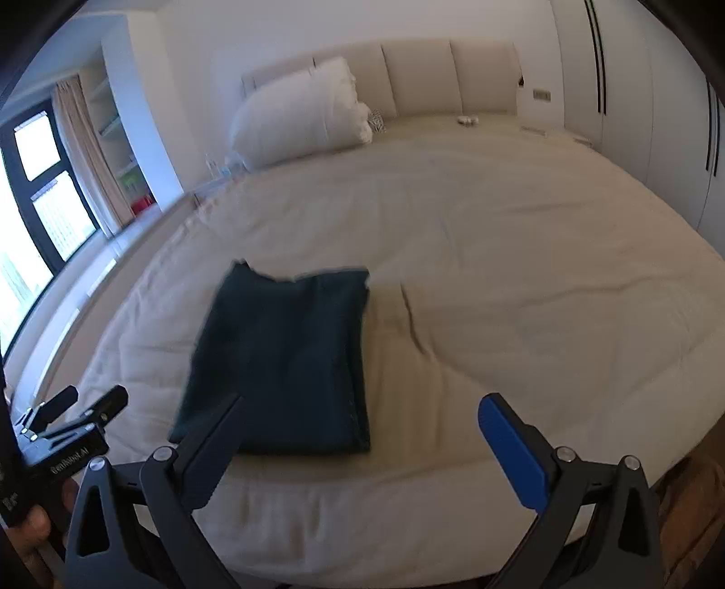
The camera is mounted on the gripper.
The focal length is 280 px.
Question: Camera-wise, the dark teal folded cloth @ (291, 359) or the point at (222, 247), which is closer?
Answer: The dark teal folded cloth @ (291, 359).

Question: In terms of distance to the camera, which is greater: the point at (374, 141) or the point at (398, 81)?
Answer: The point at (398, 81).

Question: Estimate depth: the point at (407, 327). A rough figure will do.
Answer: 13 inches.

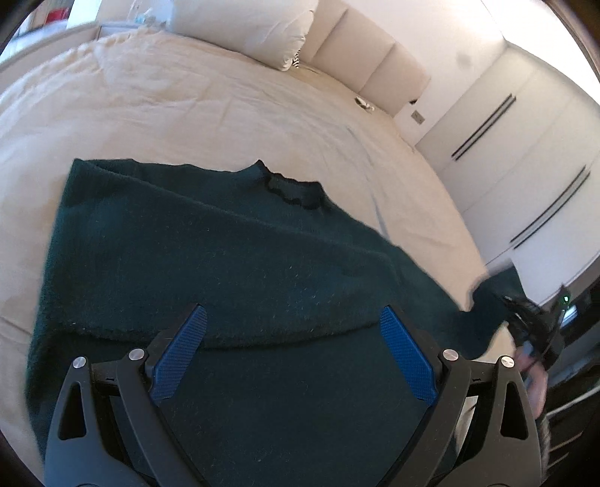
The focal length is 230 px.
Question: Camera-wise, the point at (272, 160) or the padded headboard @ (371, 63), which is closer?
Answer: The point at (272, 160).

Question: In terms of distance to the camera, which is greater: the point at (328, 75) or the point at (415, 129)?
Answer: The point at (415, 129).

Question: Estimate depth: the point at (450, 182). A rough figure will do.
Answer: 79 inches.

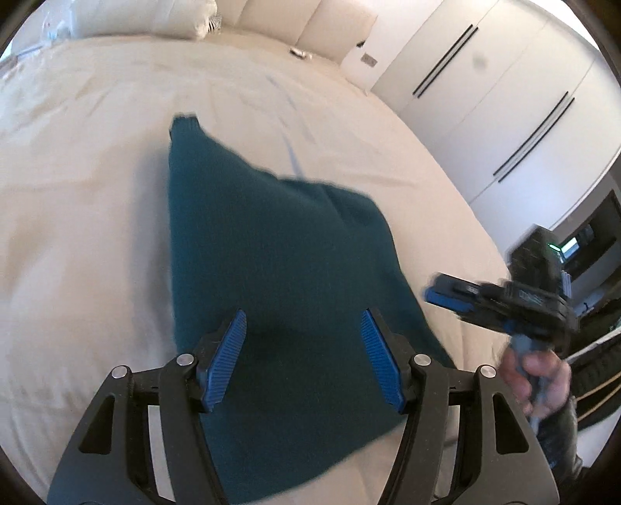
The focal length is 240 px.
Question: Camera-wise, the point at (371, 51) or the point at (407, 107), which is closer?
Answer: The point at (371, 51).

Question: In terms of distance to the camera, which is greater: the point at (452, 137) or the point at (203, 270)?
Answer: The point at (452, 137).

Question: Estimate depth: the point at (461, 114). A rough figure will do.
Answer: 64 inches.

